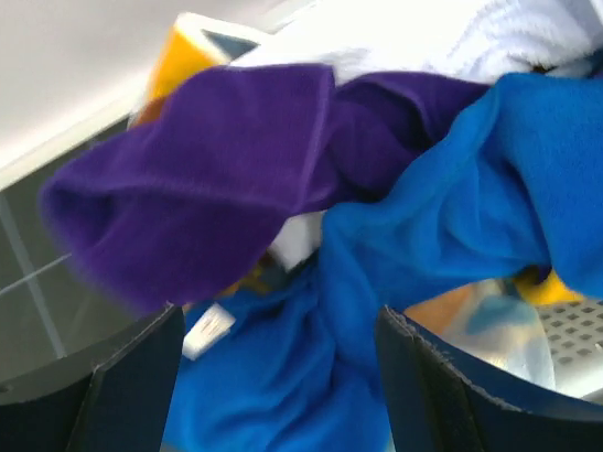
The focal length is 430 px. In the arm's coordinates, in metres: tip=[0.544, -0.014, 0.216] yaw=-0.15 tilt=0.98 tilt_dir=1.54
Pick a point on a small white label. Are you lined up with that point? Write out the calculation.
Small white label: pixel (215, 322)
Spot straight below the gripper: (313, 312)
Error right in the image: about -0.045 m
Error up in the image: about -0.005 m
Image right, in the arm's axes = (cos(yaw), sin(yaw)) = (cos(-0.15), sin(-0.15)) = (0.989, -0.149)
Image up, in the arm's axes = (-sin(yaw), cos(yaw)) = (0.149, 0.989)
Move = error right * image right + error up * image up = -0.045 * (0.989, -0.149) + (-0.005) * (0.149, 0.989) = (-0.045, 0.002) m
Goal = tip + move = (0.544, -0.014) + (-0.045, 0.002) = (0.499, -0.012) m
Distance to move = sqrt((-0.045)^2 + 0.002^2) = 0.045 m
Lined up (within 0.02 m)? 0.045 >= 0.02, so no
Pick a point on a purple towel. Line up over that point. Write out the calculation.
Purple towel: pixel (169, 210)
Spot straight below the gripper: (313, 312)
Error right in the image: about -0.062 m
Error up in the image: about 0.049 m
Image right, in the arm's axes = (cos(yaw), sin(yaw)) = (cos(-0.15), sin(-0.15)) = (0.989, -0.149)
Image up, in the arm's axes = (-sin(yaw), cos(yaw)) = (0.149, 0.989)
Move = error right * image right + error up * image up = -0.062 * (0.989, -0.149) + 0.049 * (0.149, 0.989) = (-0.054, 0.058) m
Goal = tip + move = (0.544, -0.014) + (-0.054, 0.058) = (0.490, 0.044) m
Distance to move = sqrt((-0.054)^2 + 0.058^2) = 0.079 m
Lined up before moving (within 0.02 m)? 0.079 >= 0.02, so no
